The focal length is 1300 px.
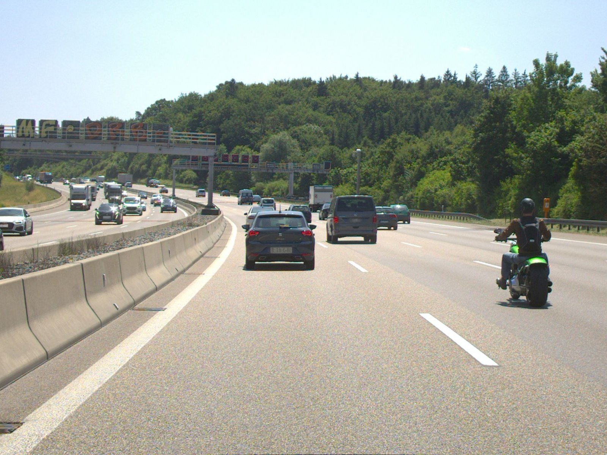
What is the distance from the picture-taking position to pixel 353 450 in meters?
8.09

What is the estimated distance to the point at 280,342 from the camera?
14.5 metres

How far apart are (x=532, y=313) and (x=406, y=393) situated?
8137 millimetres

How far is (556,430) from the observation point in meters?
8.86

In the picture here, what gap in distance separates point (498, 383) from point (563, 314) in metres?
7.33

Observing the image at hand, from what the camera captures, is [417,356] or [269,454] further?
[417,356]

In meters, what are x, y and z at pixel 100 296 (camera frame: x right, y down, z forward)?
(-2.56, 0.87, 16.44)

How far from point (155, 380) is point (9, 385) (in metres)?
1.29

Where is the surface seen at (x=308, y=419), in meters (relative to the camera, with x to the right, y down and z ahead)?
(0.03, 1.36, 9.22)

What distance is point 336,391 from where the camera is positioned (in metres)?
10.7

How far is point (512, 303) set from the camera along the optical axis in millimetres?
19950

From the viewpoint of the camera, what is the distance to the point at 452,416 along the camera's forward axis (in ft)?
30.7

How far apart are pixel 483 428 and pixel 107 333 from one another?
7.30m

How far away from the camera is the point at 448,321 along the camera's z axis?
55.6ft

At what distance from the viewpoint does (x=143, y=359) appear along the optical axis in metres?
12.9

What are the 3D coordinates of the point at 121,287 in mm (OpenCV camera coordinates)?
(-2592, 847, 18557)

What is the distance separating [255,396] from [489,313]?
27.4 ft

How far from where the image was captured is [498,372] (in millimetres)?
11916

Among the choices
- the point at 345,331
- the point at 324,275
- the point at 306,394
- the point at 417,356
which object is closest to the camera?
the point at 306,394

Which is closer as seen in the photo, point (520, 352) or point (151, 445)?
point (151, 445)

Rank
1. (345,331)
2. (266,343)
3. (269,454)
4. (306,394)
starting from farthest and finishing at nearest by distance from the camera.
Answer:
(345,331)
(266,343)
(306,394)
(269,454)

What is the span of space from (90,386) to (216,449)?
10.4ft

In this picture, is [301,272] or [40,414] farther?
[301,272]
